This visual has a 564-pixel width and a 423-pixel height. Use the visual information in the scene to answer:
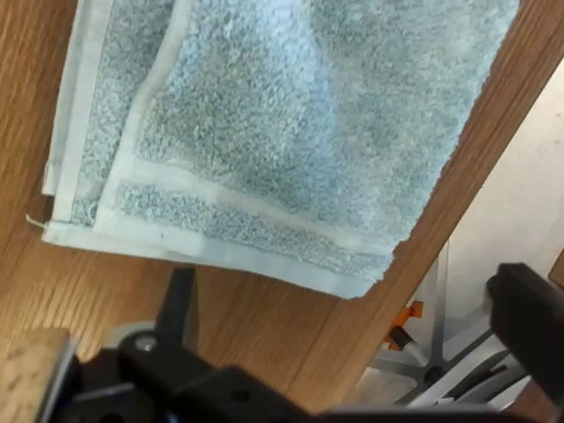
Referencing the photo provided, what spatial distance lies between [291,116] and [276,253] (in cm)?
7.6

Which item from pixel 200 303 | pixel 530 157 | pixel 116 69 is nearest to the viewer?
pixel 116 69

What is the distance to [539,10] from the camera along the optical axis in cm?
27.2

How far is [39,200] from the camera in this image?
0.235 metres

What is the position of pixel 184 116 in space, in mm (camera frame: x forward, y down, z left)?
(235, -41, 42)

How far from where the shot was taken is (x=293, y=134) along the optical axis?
243 mm

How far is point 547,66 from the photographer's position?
0.947 feet

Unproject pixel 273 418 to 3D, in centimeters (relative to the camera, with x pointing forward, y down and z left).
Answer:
(8.4, 3.2, 0.1)

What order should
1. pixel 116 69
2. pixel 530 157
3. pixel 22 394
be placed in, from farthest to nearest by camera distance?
pixel 530 157 > pixel 116 69 > pixel 22 394

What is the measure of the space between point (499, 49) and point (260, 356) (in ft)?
0.679

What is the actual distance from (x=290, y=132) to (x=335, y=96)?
0.029m

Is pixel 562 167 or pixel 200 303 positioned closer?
pixel 200 303

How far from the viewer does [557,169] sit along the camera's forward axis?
1.154 metres

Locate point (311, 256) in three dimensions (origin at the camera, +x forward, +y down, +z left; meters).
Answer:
(0.286, 0.024, -0.015)

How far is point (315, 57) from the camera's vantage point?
23.9cm

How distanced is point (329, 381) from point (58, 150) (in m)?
0.222

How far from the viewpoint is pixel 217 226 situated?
0.261 metres

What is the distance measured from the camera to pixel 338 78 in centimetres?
25.0

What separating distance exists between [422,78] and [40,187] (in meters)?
0.178

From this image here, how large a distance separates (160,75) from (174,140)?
0.099ft

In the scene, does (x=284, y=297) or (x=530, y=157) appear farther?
(x=530, y=157)

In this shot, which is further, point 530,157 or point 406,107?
point 530,157

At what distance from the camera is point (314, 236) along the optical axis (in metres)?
0.281
